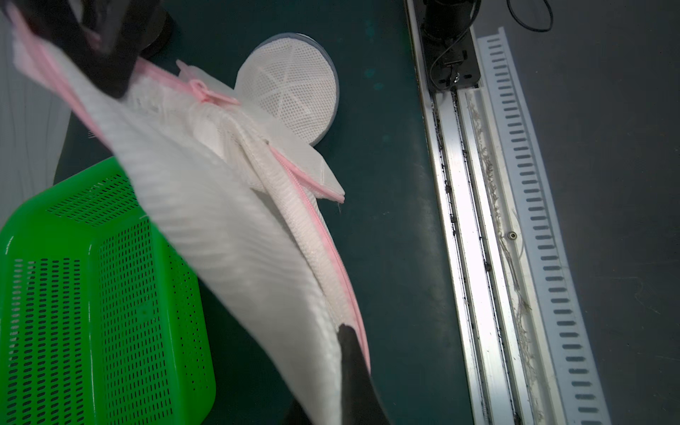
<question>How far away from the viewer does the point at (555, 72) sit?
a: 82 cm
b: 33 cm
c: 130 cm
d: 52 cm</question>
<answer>b</answer>
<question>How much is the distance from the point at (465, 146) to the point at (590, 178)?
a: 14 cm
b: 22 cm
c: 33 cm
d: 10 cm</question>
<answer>a</answer>
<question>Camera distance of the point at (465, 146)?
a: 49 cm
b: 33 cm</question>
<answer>b</answer>
